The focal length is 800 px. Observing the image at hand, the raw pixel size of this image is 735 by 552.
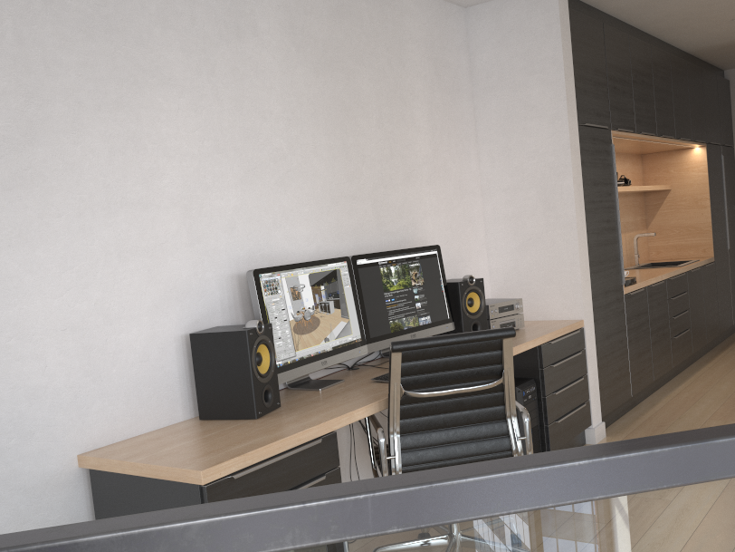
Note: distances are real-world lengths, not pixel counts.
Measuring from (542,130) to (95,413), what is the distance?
3126 mm

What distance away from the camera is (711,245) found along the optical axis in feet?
24.4

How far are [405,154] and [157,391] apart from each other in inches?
79.7

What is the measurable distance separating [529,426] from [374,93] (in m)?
1.96

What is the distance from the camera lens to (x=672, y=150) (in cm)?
755

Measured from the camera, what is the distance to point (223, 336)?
9.59 ft

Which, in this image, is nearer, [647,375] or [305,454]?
[305,454]

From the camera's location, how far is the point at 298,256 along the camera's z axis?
141 inches

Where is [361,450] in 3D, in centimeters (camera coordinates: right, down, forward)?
(-3, 85, 389)

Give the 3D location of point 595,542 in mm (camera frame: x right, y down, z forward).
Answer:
(265, 310, 925)

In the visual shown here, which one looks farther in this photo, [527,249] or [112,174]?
[527,249]

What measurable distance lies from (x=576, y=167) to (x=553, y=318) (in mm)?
910

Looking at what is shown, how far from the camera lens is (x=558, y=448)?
4.35m

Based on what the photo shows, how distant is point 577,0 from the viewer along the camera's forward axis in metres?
5.01

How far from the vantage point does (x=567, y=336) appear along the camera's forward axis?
4475 mm

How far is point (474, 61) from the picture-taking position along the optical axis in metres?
4.97

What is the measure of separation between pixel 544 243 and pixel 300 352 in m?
2.09

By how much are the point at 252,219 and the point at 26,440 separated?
1276mm

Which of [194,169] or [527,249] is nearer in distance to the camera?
[194,169]

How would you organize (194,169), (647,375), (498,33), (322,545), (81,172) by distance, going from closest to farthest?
(322,545), (81,172), (194,169), (498,33), (647,375)

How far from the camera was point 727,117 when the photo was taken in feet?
26.7

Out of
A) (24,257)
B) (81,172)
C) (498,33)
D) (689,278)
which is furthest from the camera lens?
(689,278)

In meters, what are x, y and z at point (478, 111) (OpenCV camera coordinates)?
(0.69, -1.02, 4.99)
